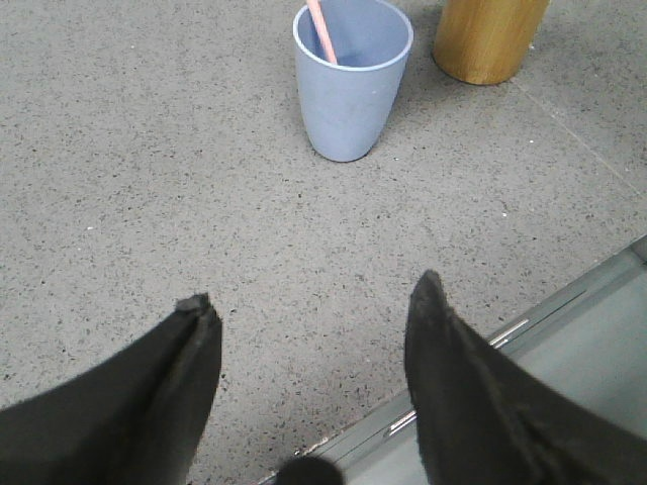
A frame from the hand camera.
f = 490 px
The point at (463, 422) is at a depth of 9 cm.
In the comparison between the point at (215, 285) and the point at (200, 318), the closer to the camera is the point at (200, 318).
The straight-line distance between the point at (215, 285) and the point at (236, 444) is 10 cm.
From where the picture was taken, the point at (236, 444) is about 28 cm away.
From the look of it, the point at (352, 74) is 31 cm from the camera.
